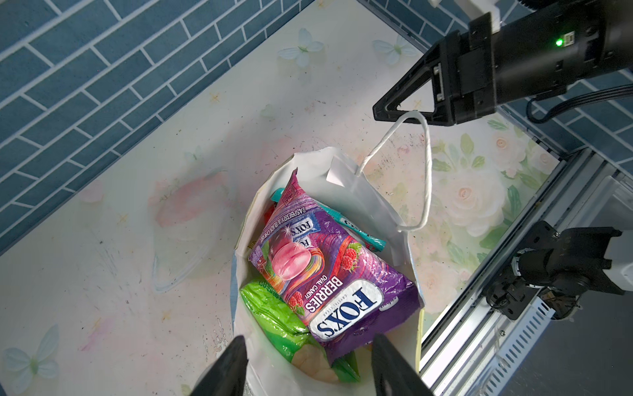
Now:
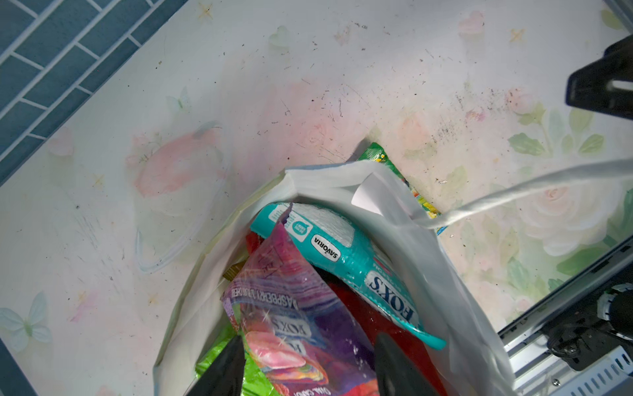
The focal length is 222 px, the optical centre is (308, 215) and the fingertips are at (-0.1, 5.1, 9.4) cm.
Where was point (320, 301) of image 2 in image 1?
[315, 206]
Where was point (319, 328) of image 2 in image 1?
[317, 218]
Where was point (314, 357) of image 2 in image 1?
[315, 244]
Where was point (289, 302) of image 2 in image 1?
[300, 211]
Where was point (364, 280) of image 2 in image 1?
[339, 220]
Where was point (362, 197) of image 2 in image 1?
[331, 177]
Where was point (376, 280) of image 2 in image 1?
[345, 221]
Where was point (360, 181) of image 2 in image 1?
[329, 166]
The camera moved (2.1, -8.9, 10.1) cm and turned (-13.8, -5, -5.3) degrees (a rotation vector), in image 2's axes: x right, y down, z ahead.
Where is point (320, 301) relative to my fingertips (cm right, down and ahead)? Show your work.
Match in image 1: (315, 206)
Lens distortion: small
With the camera's turn undone = (315, 206) rotated by (13.8, 5, 5.3) degrees = (339, 152)
Parallax in y = 152 - 301 = -149 px
Pixels from centre = 152 - 215 = -63 px
Depth = (focal length · move down - pixels from centre · move ahead) / parallax = (222 · (-8.9) - (-63) · 10.1) / (-149) = (-1975.8 - (-636.3)) / (-149) = -1339.5 / (-149) = 9.0 cm
Right of the camera ≈ 0.5 cm
Down from the camera ≈ 3.2 cm
From the fingertips = (right, down, depth) - fingertips = (0.5, 3.2, 9.0) - (-0.1, 5.1, 9.4) = (0.6, -1.9, -0.4) cm
Between the fingers? no
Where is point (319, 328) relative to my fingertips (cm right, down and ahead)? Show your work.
Match in image 1: (317, 218)
Lens distortion: small
With the camera's turn undone = (317, 218) rotated by (13.8, 5, 5.3) degrees = (339, 165)
Parallax in y = 165 - 328 = -163 px
Pixels from centre = 165 - 215 = -50 px
Depth = (focal length · move down - pixels from centre · move ahead) / parallax = (222 · (-8.9) - (-50) · 10.1) / (-163) = (-1975.8 - (-505)) / (-163) = -1470.8 / (-163) = 9.0 cm
Right of the camera ≈ 0.5 cm
Down from the camera ≈ 4.3 cm
From the fingertips = (right, down, depth) - fingertips = (0.5, 4.3, 9.0) - (-0.1, 5.1, 9.4) = (0.6, -0.8, -0.4) cm
Between the fingers? yes
